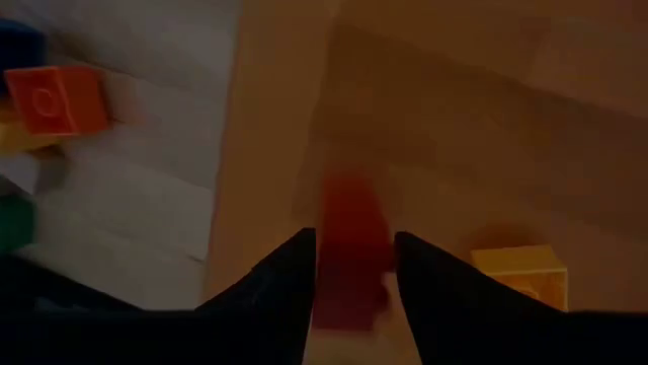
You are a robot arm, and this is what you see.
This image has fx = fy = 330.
Getting the TCP in line with the orange brick at pixel 55,91 takes 5 inches left and 2 inches up.
Measured from the camera, the orange brick at pixel 55,91 is 6 inches away.
